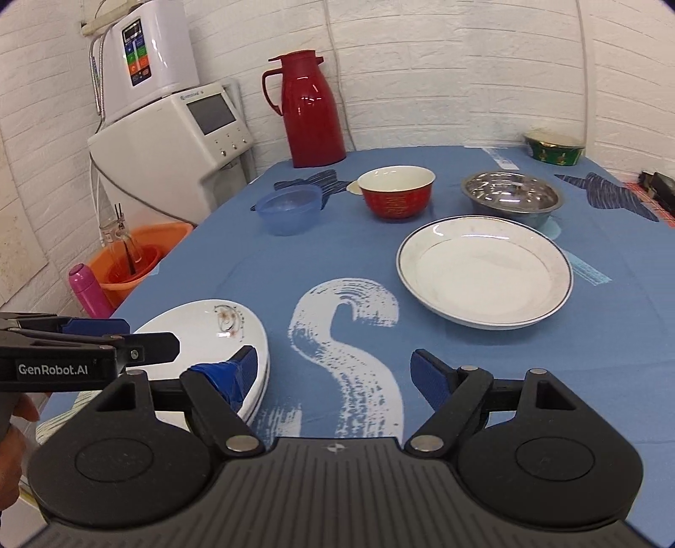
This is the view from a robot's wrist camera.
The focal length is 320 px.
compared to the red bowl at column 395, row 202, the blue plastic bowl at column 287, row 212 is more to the left in this shot.
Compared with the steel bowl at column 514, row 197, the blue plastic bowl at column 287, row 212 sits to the left in the photo.
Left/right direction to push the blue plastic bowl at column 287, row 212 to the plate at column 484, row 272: right.
